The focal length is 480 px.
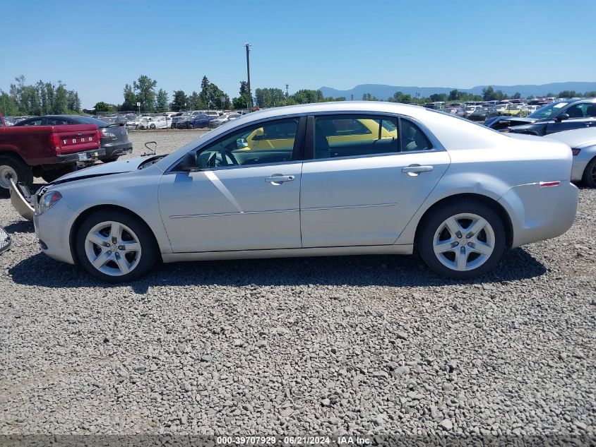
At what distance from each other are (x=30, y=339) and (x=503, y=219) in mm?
4102

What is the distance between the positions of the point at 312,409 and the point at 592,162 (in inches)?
310

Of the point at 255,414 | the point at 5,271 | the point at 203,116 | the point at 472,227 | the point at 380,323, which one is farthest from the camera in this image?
the point at 203,116

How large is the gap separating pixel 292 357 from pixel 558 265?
2.98m

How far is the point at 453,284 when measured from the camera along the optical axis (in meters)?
4.33

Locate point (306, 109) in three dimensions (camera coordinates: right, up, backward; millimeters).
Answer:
(78, 1098, -4648)

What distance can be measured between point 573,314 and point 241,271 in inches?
116

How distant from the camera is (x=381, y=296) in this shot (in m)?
4.15

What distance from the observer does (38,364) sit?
11.0ft

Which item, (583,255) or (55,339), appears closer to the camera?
(55,339)

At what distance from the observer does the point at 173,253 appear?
461 cm

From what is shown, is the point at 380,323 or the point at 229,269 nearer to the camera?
the point at 380,323

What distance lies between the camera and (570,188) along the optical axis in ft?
14.3

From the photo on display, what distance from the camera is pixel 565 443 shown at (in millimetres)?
2419

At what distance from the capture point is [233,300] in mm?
4187

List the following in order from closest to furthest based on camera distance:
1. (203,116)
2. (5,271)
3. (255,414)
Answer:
(255,414) < (5,271) < (203,116)

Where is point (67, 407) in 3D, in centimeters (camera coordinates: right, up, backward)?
(-138, -110, -288)

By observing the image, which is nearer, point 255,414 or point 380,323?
point 255,414

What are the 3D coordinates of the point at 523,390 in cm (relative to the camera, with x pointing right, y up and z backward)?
(133, -98, -283)

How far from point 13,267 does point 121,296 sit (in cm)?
185

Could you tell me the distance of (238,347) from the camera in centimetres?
346

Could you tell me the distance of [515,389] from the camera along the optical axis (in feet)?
9.31

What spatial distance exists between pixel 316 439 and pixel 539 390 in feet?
4.46
